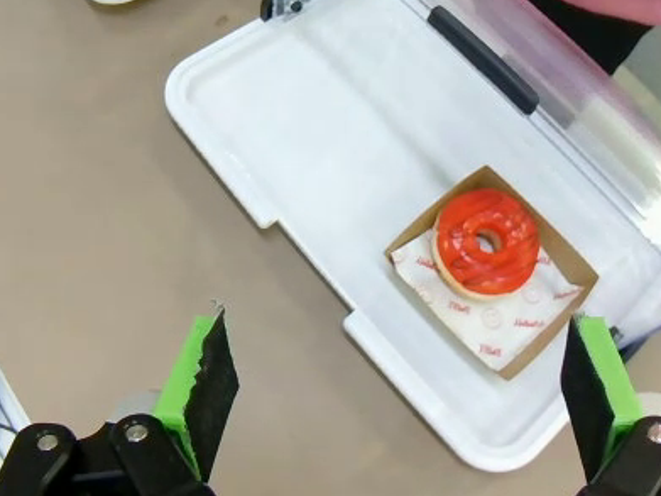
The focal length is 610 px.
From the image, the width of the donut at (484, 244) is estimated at 90 millimetres.
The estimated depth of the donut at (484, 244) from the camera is 501 millimetres.
